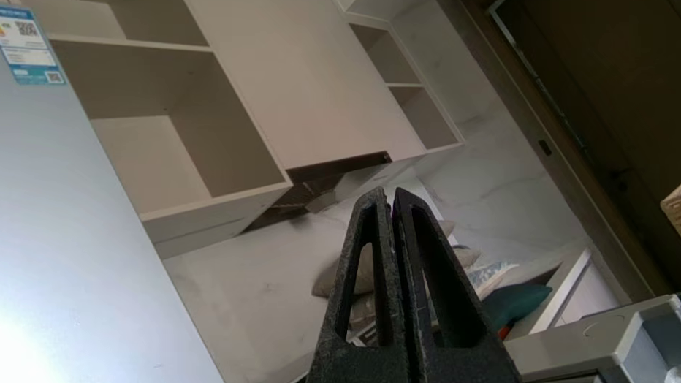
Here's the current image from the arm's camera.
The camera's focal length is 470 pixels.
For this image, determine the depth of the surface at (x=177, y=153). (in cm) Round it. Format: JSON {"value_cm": 158}
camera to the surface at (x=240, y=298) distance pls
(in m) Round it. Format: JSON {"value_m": 1.45}
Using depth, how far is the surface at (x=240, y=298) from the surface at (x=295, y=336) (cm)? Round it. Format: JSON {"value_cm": 22}
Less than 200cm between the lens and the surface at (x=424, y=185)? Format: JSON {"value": false}
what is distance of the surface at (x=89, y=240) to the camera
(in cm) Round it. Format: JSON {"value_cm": 61}
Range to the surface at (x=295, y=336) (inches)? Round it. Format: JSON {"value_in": 59}
